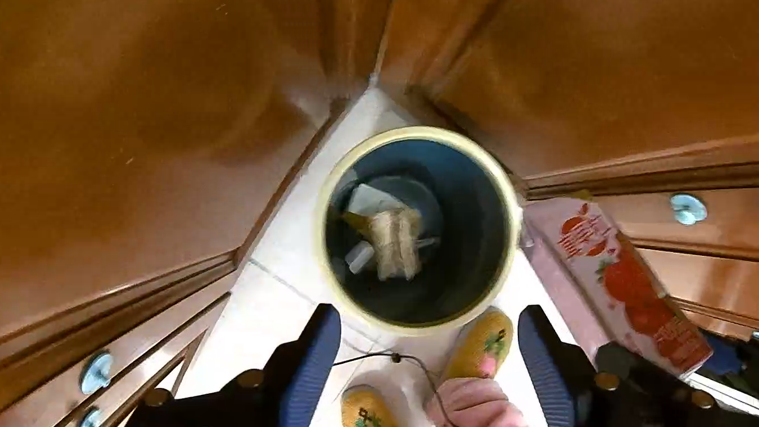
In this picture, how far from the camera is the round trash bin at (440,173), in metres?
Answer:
0.493
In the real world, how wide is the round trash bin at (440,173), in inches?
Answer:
9.2
